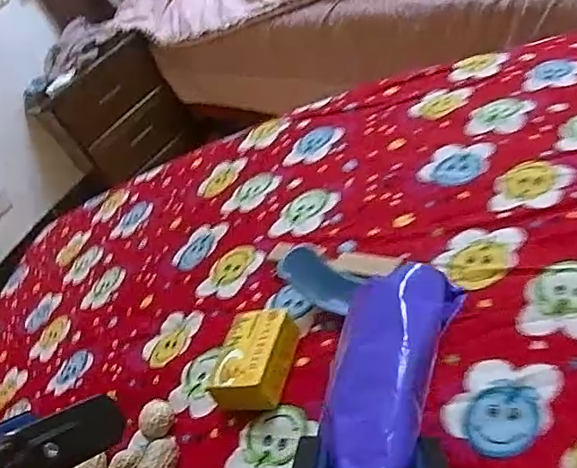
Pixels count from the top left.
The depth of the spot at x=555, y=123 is 26.2 cm.
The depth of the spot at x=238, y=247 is 31.5 cm.
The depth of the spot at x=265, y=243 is 30.4 cm.
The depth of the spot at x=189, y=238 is 35.4 cm.
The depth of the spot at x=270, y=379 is 20.8 cm.
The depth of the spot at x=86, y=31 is 187.0 cm.
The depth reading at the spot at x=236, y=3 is 143.3 cm.
